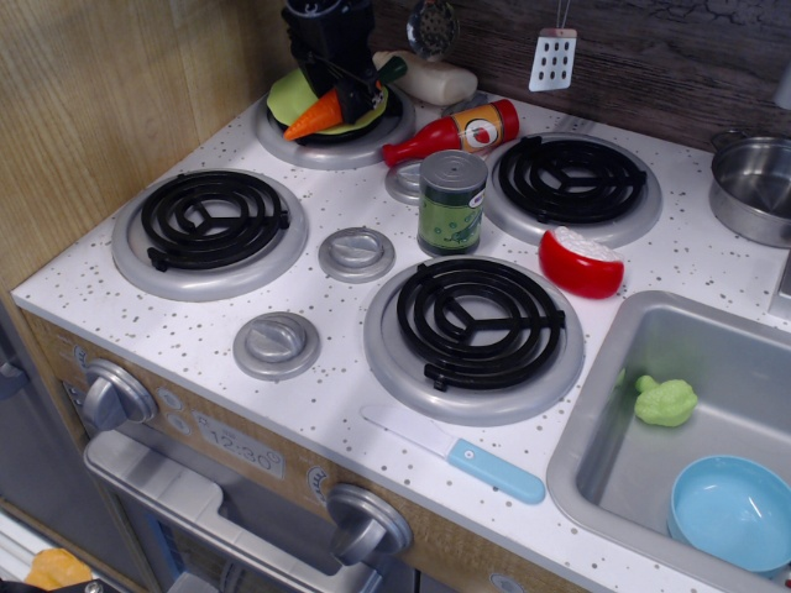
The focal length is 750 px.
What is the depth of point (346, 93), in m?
0.548
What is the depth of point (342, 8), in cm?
51.3
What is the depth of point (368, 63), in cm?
53.6
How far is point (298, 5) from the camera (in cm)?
50.3
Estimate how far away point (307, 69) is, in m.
0.583
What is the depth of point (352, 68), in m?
0.536
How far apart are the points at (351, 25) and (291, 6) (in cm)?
4.7
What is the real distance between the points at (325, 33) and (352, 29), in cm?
2.6
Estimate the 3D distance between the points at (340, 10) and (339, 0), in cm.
0.6
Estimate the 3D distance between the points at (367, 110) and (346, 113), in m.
0.024
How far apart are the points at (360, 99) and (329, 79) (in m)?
0.061
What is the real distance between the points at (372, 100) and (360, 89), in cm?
1.4
